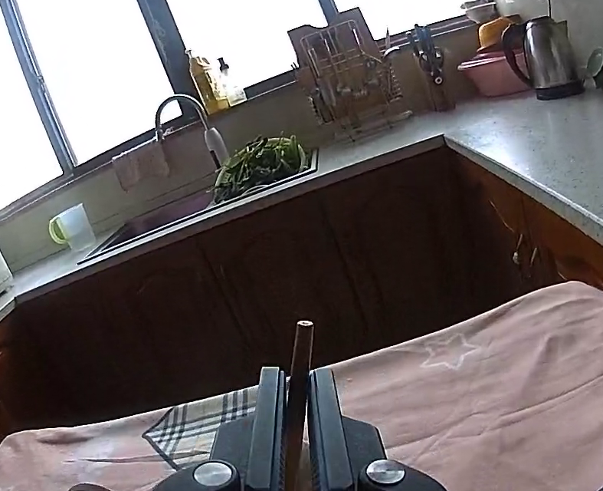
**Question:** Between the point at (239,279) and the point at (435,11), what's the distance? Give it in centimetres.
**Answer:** 132.3 cm

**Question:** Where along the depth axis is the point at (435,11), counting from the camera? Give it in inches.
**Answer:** 66.6 in

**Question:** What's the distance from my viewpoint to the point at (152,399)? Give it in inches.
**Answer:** 57.4 in

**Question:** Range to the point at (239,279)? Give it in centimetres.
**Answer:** 131.2 cm

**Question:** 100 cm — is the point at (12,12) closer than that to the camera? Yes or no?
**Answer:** no

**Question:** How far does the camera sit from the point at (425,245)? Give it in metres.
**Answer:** 1.243 m

